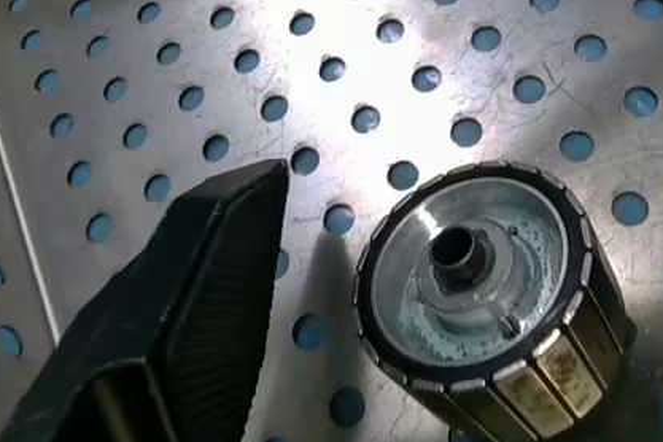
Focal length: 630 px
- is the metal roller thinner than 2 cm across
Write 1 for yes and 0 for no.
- 0
